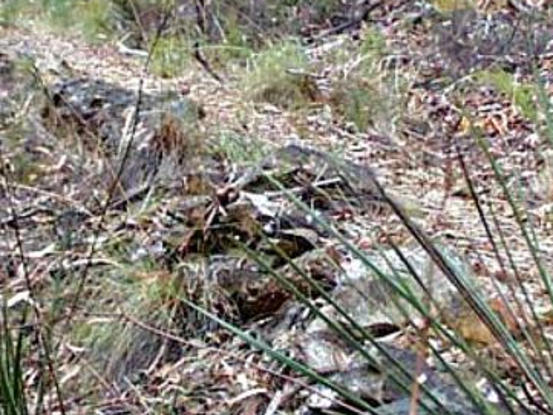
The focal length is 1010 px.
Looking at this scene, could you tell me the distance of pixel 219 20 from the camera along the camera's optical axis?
23.4 ft

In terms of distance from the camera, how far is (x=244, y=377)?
102 inches

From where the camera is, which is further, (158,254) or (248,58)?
(248,58)

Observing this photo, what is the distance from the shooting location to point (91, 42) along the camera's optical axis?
7307mm

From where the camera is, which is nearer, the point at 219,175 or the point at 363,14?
the point at 219,175

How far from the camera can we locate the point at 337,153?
3.99 metres

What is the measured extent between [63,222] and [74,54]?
337 cm

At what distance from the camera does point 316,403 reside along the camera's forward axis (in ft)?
7.43

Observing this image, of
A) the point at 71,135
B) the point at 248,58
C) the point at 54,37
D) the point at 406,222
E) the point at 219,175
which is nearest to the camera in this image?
the point at 406,222

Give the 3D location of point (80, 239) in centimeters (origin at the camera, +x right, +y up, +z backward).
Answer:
(-68, -11, -346)

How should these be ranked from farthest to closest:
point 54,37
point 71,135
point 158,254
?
point 54,37
point 71,135
point 158,254

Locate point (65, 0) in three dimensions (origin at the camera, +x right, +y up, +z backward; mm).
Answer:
(-1789, 1750, -8433)

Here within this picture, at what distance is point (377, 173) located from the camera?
3947 mm

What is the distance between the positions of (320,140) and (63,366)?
2.13 m

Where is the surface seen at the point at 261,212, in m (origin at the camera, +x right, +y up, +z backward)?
(-0.05, -0.01, -3.15)

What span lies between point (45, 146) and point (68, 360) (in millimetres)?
1946

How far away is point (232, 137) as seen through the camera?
4151 mm

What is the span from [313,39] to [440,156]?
10.0 feet

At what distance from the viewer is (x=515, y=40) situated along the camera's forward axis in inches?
233

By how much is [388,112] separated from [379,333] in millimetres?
2736

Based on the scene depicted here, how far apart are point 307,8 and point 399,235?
4885mm

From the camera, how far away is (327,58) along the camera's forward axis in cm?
620

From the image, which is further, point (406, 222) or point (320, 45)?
point (320, 45)
